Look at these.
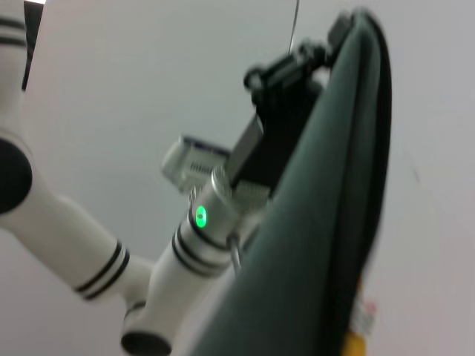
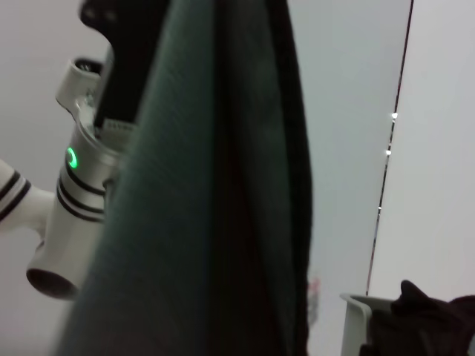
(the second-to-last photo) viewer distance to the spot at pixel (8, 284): 64.7 centimeters
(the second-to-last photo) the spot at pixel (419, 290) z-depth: 69.5 centimeters
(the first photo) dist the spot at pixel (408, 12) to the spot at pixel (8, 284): 72.9 centimeters
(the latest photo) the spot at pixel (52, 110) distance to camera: 63.9 centimeters
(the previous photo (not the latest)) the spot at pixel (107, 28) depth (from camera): 67.9 centimeters
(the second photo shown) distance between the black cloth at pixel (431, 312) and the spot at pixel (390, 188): 41.7 centimeters
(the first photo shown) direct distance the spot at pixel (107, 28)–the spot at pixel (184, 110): 16.7 centimeters
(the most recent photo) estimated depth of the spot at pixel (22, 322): 62.9 centimeters
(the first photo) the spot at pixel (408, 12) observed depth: 71.7 centimeters
